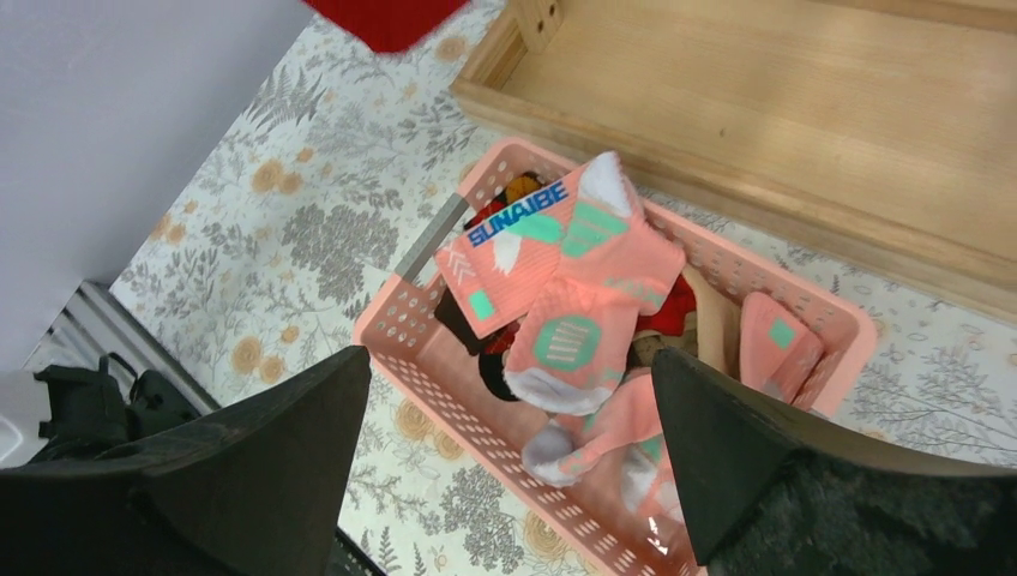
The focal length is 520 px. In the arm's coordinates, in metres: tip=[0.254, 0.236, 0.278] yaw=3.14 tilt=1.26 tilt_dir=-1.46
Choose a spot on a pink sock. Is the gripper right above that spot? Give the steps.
Pink sock: at (608, 285)
Going straight down, the gripper lands at: (616, 431)
Gap right in the image ≈ -0.003 m
Gap up in the image ≈ 0.111 m
Image right, in the arm's axes = (cos(yaw), sin(yaw)) = (cos(3.14), sin(3.14)) = (-1.000, 0.002)
Image up, in the arm's axes = (-sin(yaw), cos(yaw)) = (-0.002, -1.000)
Move = gap right × image right + gap up × image up = -0.003 × (-1.000, 0.002) + 0.111 × (-0.002, -1.000) = (0.003, -0.111) m
New position = tip + move = (0.254, 0.236) + (0.003, -0.111) = (0.257, 0.125) m
Distance to move = √(0.003² + (-0.111)²) = 0.111 m
Lined up (within 0.02 m)? 0.111 ≥ 0.02, so no
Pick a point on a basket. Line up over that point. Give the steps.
Basket: at (421, 359)
Going straight down, the gripper lands at: (616, 431)
Gap right in the image ≈ -0.177 m
Gap up in the image ≈ 0.076 m
Image right, in the arm's axes = (cos(yaw), sin(yaw)) = (cos(3.14), sin(3.14)) = (-1.000, 0.002)
Image up, in the arm's axes = (-sin(yaw), cos(yaw)) = (-0.002, -1.000)
Move = gap right × image right + gap up × image up = -0.177 × (-1.000, 0.002) + 0.076 × (-0.002, -1.000) = (0.177, -0.076) m
New position = tip + move = (0.254, 0.236) + (0.177, -0.076) = (0.431, 0.160) m
Distance to move = √(0.177² + (-0.076)²) = 0.193 m
Already lined up (within 0.02 m)? 0.193 ≥ 0.02, so no
